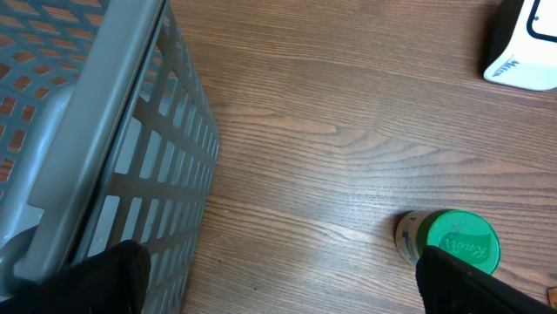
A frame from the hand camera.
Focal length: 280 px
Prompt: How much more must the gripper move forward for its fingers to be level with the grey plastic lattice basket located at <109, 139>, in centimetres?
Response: roughly 0.8 cm

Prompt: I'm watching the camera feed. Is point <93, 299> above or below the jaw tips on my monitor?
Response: below

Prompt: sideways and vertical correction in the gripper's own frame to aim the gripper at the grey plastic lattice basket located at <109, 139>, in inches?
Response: 2.0 in to the left and 1.6 in up

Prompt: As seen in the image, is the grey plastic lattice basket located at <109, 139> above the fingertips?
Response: yes

